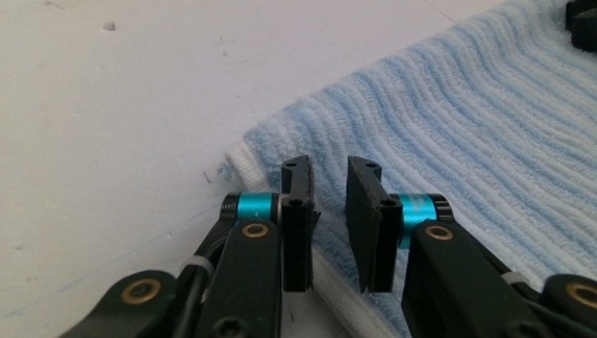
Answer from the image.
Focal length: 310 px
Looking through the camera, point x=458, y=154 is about 13.5 cm away.
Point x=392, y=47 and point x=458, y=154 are 7.9 cm apart.
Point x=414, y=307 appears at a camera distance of 6.9 cm.
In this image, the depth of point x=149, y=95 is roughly 13.3 cm.
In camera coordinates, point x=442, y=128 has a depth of 14.1 cm.
